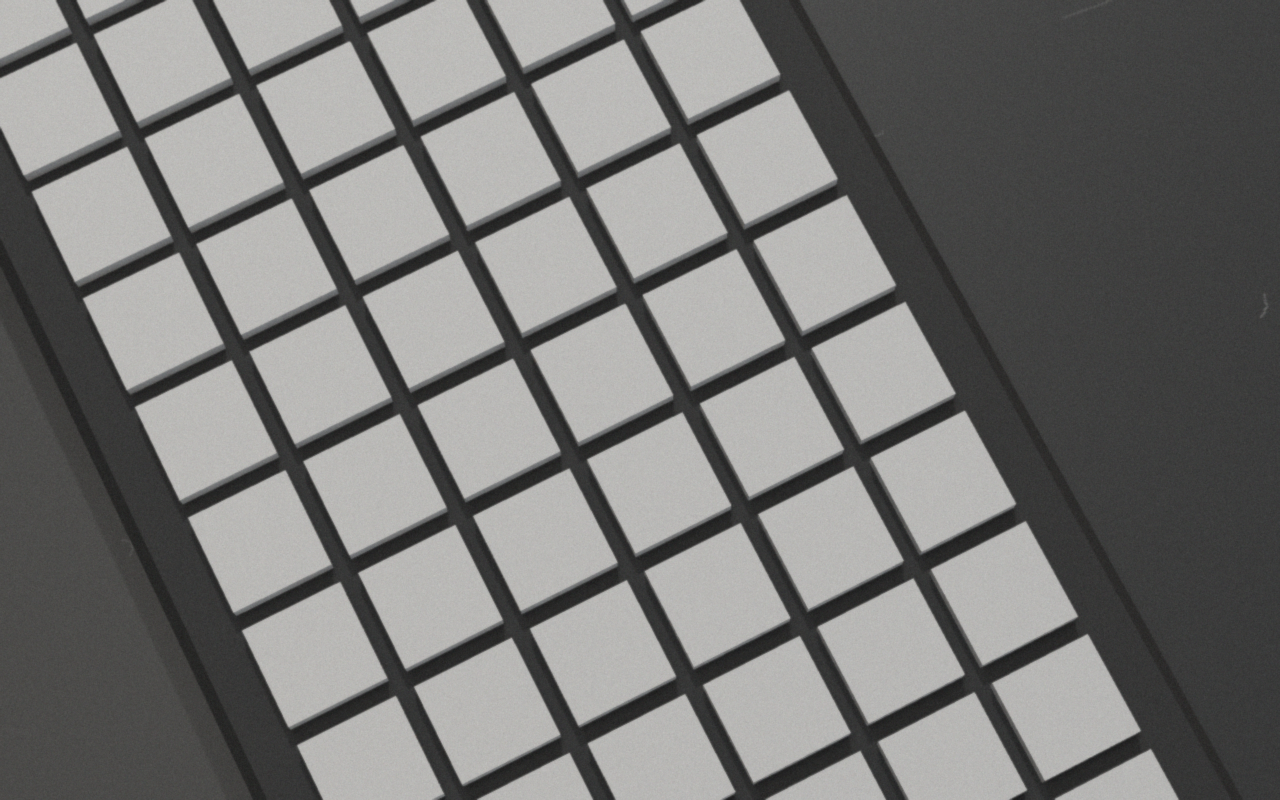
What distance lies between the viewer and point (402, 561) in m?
0.419

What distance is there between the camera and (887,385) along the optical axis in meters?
0.426

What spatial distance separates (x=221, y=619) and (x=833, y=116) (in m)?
0.121

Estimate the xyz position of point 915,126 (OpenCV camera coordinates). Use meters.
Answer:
(0.044, -0.044, 0.453)

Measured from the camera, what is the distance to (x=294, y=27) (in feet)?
1.440

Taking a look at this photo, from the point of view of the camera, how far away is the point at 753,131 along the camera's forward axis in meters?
0.435

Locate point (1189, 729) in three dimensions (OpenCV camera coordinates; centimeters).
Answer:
(8.1, 4.9, 41.7)

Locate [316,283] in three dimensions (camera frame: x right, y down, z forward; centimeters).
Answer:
(-4.9, -1.8, 42.9)

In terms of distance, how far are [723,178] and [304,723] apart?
0.104m

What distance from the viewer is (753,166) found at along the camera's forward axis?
43.4 centimetres

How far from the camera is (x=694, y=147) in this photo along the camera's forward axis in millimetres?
438

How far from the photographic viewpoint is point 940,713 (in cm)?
41.4

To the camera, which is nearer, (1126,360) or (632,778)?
(632,778)

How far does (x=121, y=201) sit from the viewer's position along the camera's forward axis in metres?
0.432

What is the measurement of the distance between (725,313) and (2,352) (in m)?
0.115

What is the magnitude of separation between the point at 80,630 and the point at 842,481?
4.69 inches

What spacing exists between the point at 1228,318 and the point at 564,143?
0.108 metres

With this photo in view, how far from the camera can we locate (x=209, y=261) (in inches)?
16.94

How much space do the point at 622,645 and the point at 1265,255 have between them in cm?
12.2
